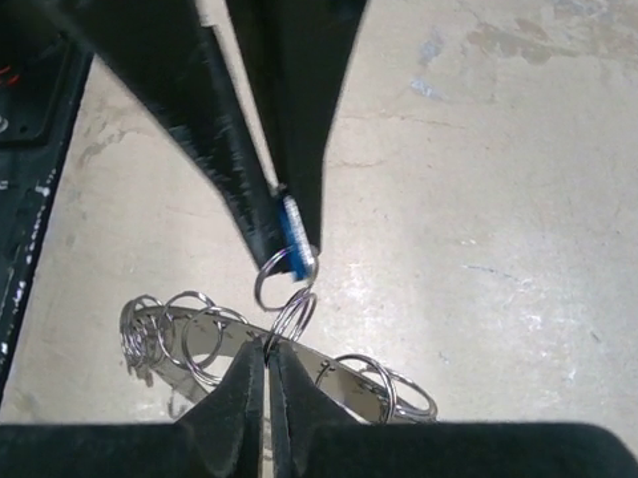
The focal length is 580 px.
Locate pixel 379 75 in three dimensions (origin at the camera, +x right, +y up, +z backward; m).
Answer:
(0.042, 0.115, -0.408)

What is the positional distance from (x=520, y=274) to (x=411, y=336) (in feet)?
0.232

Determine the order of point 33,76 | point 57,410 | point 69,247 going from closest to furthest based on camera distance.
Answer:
point 57,410, point 69,247, point 33,76

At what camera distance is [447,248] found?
0.334 metres

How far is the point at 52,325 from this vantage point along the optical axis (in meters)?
0.325

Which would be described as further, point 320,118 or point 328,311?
point 328,311

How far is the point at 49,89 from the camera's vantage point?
0.410 metres

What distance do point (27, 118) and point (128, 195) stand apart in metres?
0.106

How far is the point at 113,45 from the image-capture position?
7.6 cm

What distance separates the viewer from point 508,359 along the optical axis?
30.0 centimetres

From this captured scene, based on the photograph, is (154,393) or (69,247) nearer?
(154,393)

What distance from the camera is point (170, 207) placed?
362 millimetres

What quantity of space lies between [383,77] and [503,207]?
0.129 metres

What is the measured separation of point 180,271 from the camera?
13.31 inches

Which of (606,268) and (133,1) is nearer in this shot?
(133,1)

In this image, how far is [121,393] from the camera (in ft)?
0.989

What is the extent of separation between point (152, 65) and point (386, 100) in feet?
1.074

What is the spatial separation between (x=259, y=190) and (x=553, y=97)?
32.7cm

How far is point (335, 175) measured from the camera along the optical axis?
0.366m

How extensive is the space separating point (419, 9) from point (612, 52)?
0.449ft

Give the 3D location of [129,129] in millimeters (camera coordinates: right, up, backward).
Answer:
(-135, 78, -399)

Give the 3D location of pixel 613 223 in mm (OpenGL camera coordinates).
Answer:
(165, 9, -337)

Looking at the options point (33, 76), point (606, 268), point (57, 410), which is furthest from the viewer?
point (33, 76)
